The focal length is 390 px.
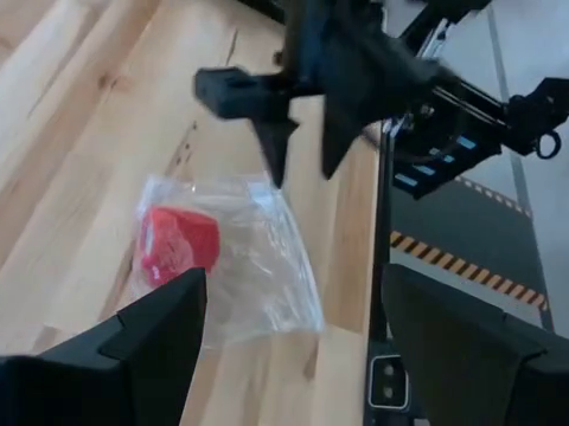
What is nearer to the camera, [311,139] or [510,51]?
[311,139]

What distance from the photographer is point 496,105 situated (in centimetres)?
64.2

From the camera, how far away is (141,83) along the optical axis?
38.3 centimetres

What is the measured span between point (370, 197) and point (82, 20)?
368 millimetres

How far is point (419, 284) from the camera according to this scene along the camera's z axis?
0.090m

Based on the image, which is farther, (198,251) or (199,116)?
(199,116)

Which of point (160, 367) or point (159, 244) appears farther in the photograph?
point (159, 244)

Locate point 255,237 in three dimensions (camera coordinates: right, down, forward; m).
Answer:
(-0.029, 0.023, 0.369)

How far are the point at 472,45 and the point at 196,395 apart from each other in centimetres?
287.4

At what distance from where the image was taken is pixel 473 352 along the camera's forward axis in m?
0.068

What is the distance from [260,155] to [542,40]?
358.0cm

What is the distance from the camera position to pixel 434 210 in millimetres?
1661

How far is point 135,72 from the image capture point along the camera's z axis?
385 millimetres

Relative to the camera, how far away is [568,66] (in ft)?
10.134

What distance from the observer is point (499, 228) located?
5.961ft

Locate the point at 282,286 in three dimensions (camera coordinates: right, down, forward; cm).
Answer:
(-0.2, 6.9, 36.1)

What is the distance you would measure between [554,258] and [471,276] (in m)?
0.680
